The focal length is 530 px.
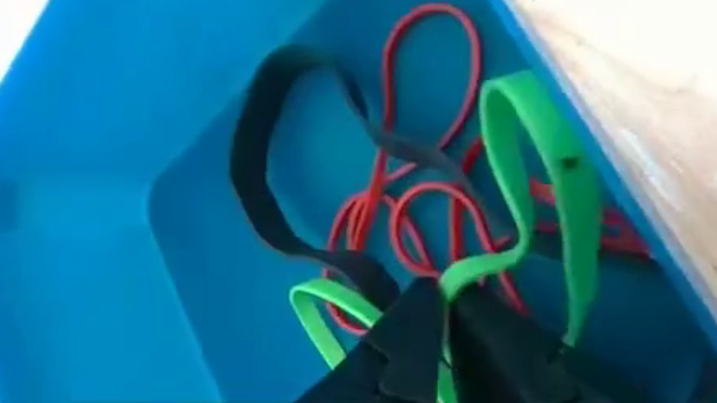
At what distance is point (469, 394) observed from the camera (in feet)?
0.28

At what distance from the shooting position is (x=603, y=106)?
0.403 ft

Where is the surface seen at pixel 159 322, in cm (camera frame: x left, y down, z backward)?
(7.7, 4.7, -20.8)

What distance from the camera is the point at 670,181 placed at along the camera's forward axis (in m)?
0.12

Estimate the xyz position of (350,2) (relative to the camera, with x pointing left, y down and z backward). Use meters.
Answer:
(0.002, -0.061, -0.162)

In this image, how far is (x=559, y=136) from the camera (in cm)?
10.7

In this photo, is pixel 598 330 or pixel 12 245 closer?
pixel 598 330

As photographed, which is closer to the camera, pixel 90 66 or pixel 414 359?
pixel 414 359

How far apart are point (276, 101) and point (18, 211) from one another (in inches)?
4.00

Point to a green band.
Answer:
(482, 265)

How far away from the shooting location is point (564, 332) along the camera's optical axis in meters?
0.13

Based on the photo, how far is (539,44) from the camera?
5.14 inches

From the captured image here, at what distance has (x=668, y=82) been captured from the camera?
0.376 ft

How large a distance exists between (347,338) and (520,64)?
9.5cm

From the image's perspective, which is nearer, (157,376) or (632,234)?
(632,234)

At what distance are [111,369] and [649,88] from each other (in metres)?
0.19

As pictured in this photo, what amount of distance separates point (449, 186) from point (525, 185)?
0.02 m

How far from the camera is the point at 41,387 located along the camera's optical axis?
0.17 m
